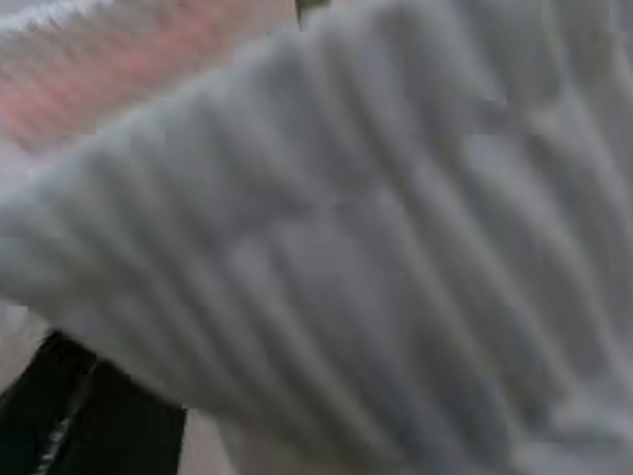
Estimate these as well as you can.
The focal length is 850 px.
1. What is the depth value of the surface at (144, 369)?
A. 3 inches
B. 12 inches
C. 7 inches
D. 5 inches
A
2. The surface at (403, 409) and the surface at (114, 366): distance?
A. 1 inch
B. 2 inches
C. 3 inches
A
3. I'm checking: the surface at (403, 409) further than 1 inch from the camera?
A. No
B. Yes
B
